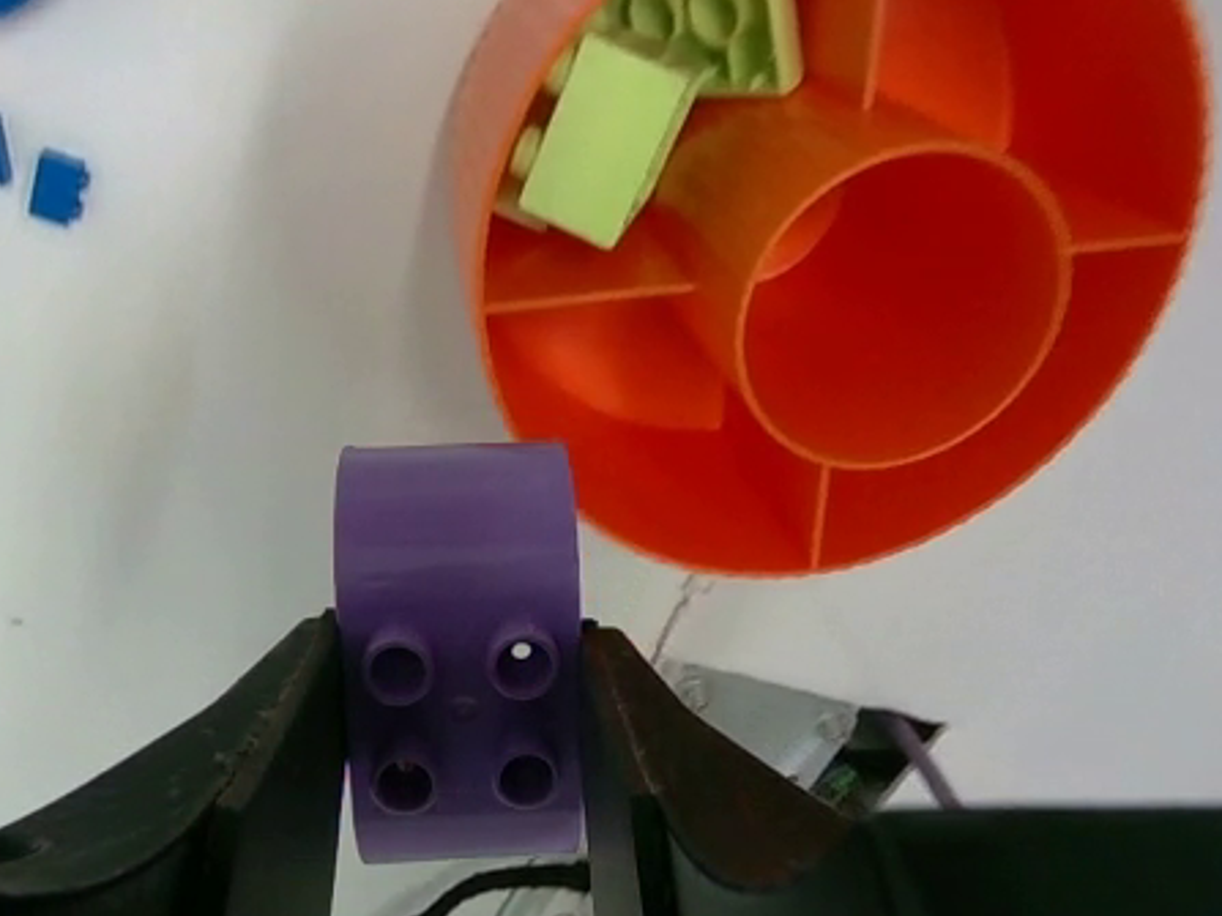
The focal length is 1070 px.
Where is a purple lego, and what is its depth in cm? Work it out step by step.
Location: (457, 646)
Endpoints: (452, 447), (466, 857)
Size in pixels = sqrt((466 - 452)^2 + (857 - 447)^2) = 410 px
True size ≈ 5.9 cm
Distance from the camera = focal length * true size / size in pixels = 1070 * 5.9 / 410 = 15.4 cm
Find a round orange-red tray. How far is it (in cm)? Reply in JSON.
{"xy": [1149, 263], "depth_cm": 22.4}
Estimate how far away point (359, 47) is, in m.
0.262
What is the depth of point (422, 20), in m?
0.260
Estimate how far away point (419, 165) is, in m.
0.279
